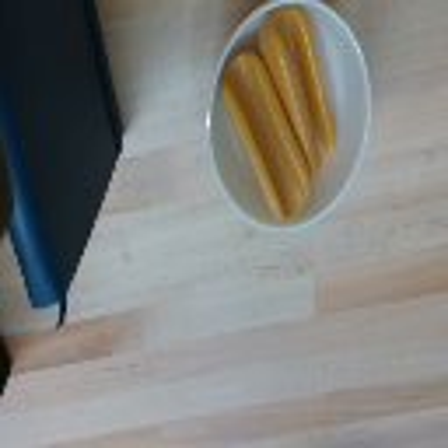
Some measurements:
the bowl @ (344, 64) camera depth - 31 cm.
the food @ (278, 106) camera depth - 30 cm.
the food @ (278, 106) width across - 7 cm.
